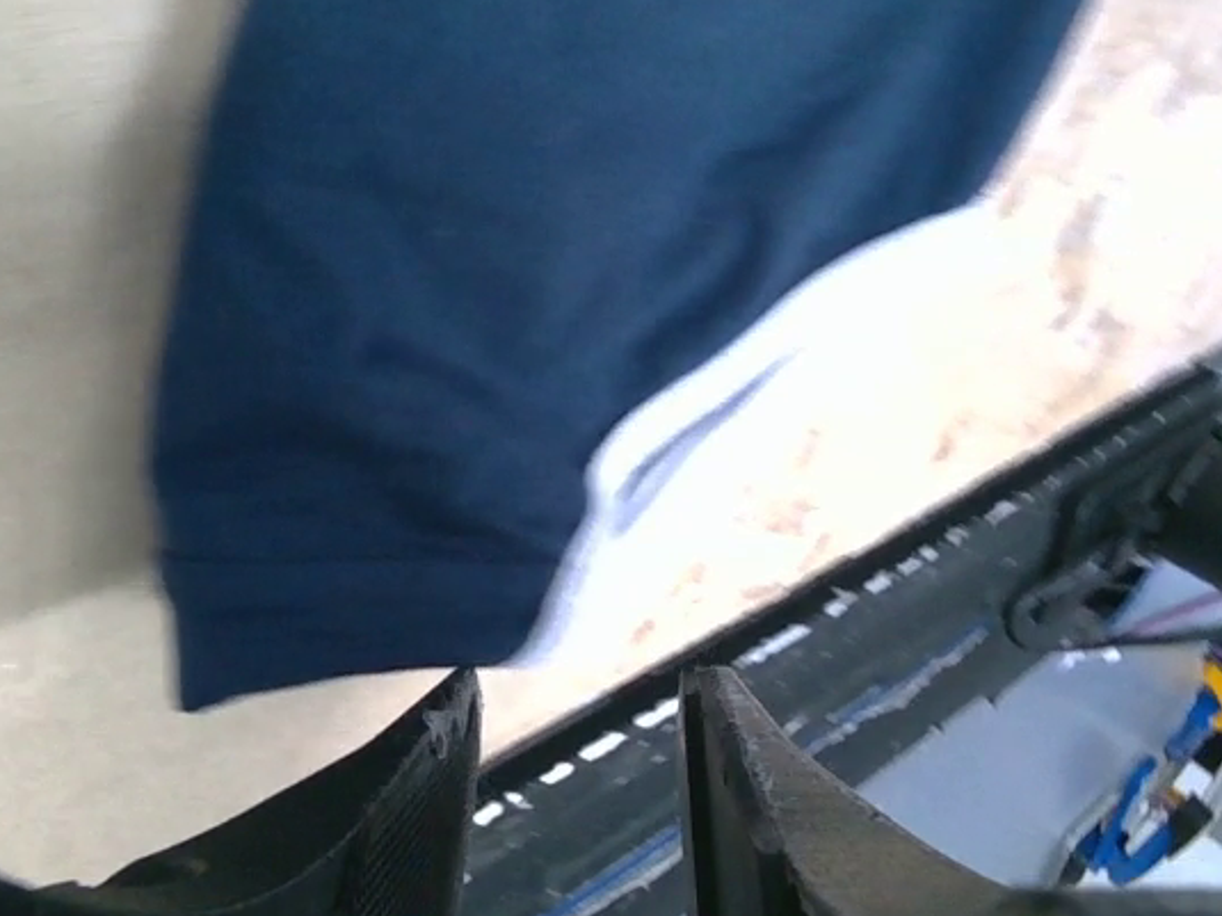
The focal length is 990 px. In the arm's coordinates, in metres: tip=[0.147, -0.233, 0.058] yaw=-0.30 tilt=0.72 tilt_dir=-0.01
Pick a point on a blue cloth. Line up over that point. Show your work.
Blue cloth: pixel (547, 158)
Where the gripper would land: (425, 525)
Gap right in the image: about 0.028 m
Gap up in the image: about 0.061 m
Image right, in the arm's axes = (cos(yaw), sin(yaw)) = (cos(-0.30), sin(-0.30)) = (0.955, -0.296)
Image up, in the arm's axes = (-sin(yaw), cos(yaw)) = (0.296, 0.955)
Move = gap right * image right + gap up * image up = 0.028 * (0.955, -0.296) + 0.061 * (0.296, 0.955) = (0.045, 0.050) m
New position = tip + move = (0.147, -0.233) + (0.045, 0.050) = (0.192, -0.183) m
Length of the move = sqrt(0.045^2 + 0.050^2) = 0.067 m
Already lined up (within 0.02 m)? 0.067 >= 0.02, so no
